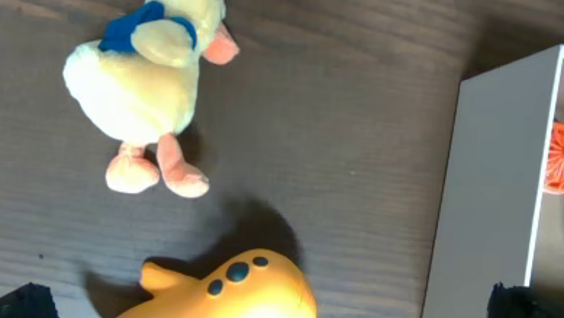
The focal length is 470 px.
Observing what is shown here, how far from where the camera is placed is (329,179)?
0.338 metres

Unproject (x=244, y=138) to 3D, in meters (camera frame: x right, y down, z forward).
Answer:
(-0.026, -0.014, 0.327)

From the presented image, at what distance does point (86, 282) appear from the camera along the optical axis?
0.995ft

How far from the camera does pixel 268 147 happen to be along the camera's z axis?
1.085 ft

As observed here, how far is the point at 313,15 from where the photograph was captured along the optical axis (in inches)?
13.46

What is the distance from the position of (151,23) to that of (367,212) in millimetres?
196

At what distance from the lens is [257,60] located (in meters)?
0.332

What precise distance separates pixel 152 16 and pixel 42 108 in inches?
4.13

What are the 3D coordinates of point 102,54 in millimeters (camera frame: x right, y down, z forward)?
(-99, -57, 254)

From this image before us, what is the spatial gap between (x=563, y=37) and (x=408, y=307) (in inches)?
9.84

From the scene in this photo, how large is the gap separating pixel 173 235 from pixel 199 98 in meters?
0.095

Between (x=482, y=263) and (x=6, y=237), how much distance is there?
0.296 m

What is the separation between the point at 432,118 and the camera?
0.355m

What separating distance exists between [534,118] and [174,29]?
20.5cm

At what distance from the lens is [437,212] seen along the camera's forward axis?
35.2cm

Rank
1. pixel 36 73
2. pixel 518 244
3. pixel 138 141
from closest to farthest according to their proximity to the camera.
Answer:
pixel 518 244 → pixel 138 141 → pixel 36 73

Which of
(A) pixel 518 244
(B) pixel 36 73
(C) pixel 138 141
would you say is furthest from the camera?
(B) pixel 36 73

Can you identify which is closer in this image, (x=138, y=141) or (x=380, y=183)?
(x=138, y=141)

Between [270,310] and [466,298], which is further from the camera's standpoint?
[466,298]

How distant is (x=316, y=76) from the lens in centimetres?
34.0

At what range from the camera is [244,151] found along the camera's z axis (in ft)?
1.073

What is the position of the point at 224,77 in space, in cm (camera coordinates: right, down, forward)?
(-4.1, -5.7, 32.7)

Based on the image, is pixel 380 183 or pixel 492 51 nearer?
pixel 380 183
